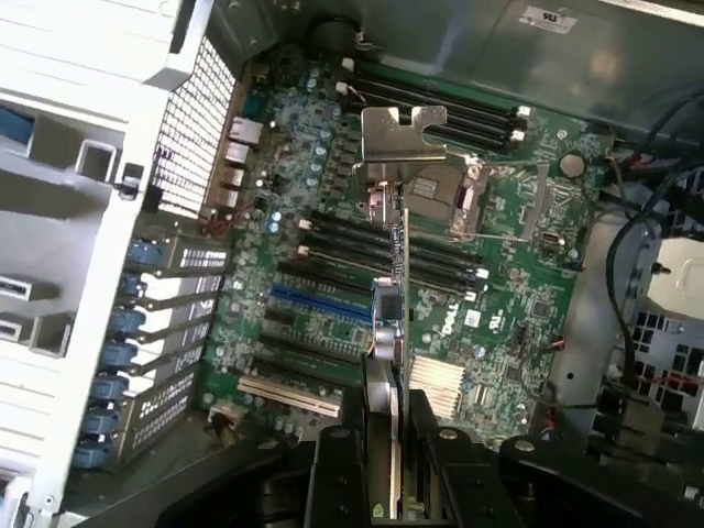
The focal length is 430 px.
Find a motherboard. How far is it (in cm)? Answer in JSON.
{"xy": [502, 215], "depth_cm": 35.8}
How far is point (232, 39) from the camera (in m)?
0.283
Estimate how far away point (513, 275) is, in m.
0.357
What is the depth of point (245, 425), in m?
0.361
